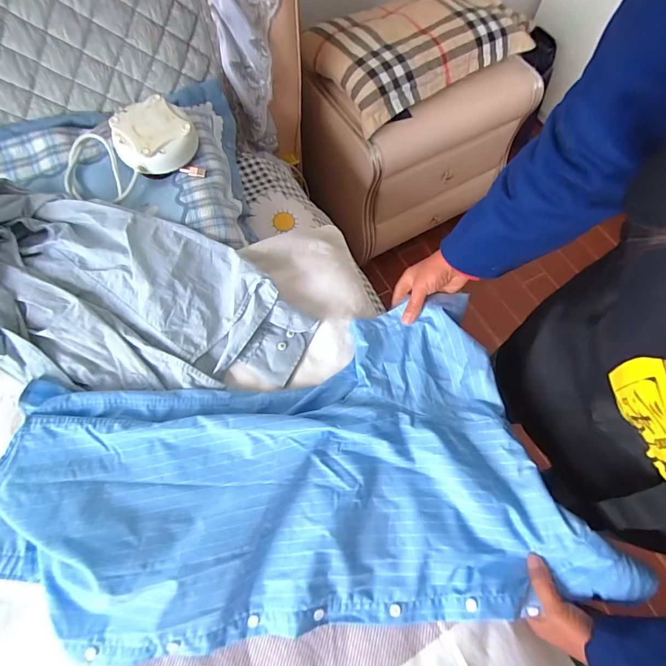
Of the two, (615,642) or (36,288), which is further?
(36,288)

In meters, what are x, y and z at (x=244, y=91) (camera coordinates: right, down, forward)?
(-0.171, -0.467, 0.755)

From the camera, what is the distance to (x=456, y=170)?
1.089 meters

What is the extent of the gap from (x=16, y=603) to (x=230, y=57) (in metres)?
0.854

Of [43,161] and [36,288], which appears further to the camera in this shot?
[43,161]

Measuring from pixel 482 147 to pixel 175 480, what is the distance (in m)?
1.093

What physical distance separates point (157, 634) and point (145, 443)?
19.2 cm

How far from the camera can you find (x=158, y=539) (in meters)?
0.419

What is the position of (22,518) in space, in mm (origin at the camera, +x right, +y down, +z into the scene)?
(-335, 200, 421)

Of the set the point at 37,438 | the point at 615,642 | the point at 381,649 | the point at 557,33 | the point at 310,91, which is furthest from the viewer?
the point at 557,33

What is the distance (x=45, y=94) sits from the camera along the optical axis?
1.985ft

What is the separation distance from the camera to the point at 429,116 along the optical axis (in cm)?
93.2

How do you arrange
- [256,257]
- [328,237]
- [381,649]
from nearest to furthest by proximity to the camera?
[381,649] < [256,257] < [328,237]

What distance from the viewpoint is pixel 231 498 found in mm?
442

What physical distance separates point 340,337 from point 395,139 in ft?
1.981

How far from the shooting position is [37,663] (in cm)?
40.5

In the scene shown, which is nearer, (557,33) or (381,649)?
(381,649)

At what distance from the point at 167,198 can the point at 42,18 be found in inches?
11.77

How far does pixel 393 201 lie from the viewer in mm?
1064

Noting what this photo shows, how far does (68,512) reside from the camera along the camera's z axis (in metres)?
0.428

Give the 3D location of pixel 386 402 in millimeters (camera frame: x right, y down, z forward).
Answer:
(66, 87, 490)

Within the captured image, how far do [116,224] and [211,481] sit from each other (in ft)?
1.166

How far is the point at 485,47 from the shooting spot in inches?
36.23
